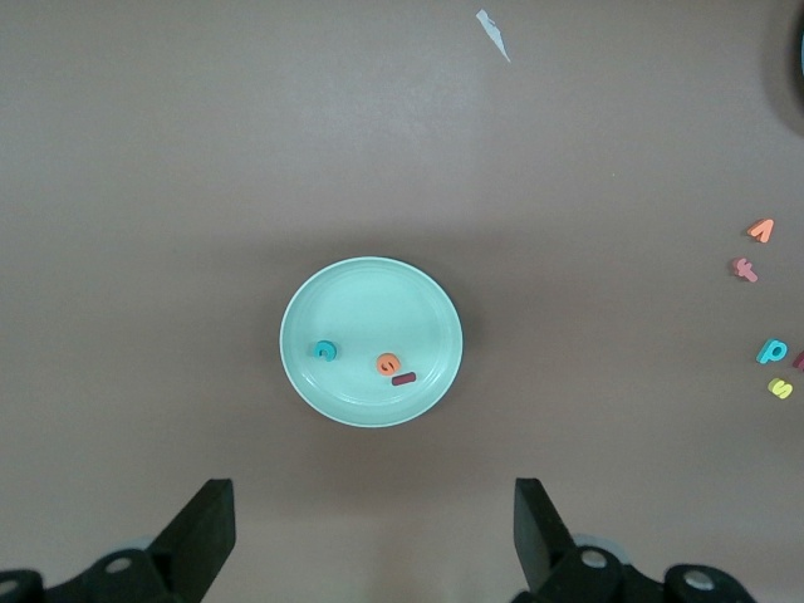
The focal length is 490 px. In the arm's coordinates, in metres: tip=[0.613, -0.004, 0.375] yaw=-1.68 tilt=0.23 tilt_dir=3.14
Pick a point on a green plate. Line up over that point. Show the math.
Green plate: at (374, 307)
Spot straight below the gripper: (386, 261)
Gap right in the picture ≈ -0.014 m
Gap up in the picture ≈ -0.055 m
Picture right, in the arm's axes = (cos(yaw), sin(yaw)) = (cos(-1.68), sin(-1.68)) = (-0.109, -0.994)
Picture up, in the arm's axes = (-sin(yaw), cos(yaw)) = (0.994, -0.109)
Move = gap right × picture right + gap up × picture up = -0.014 × (-0.109, -0.994) + (-0.055) × (0.994, -0.109) = (-0.053, 0.020) m
New position = tip + move = (0.613, -0.004) + (-0.053, 0.020) = (0.560, 0.016) m
Distance to move = √((-0.053)² + 0.020²) = 0.057 m
Lined up to begin with (within 0.02 m)? 0.057 ≥ 0.02, so no
